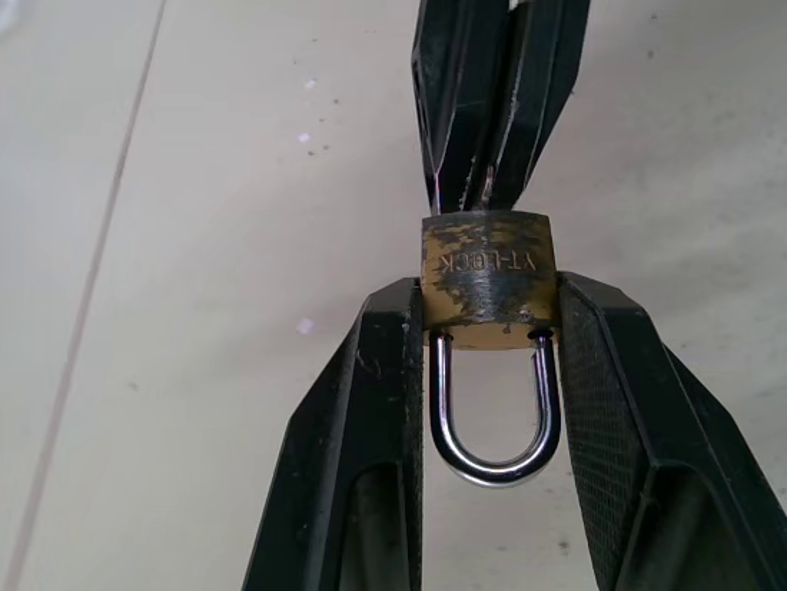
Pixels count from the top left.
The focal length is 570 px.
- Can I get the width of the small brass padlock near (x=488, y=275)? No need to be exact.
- 22mm
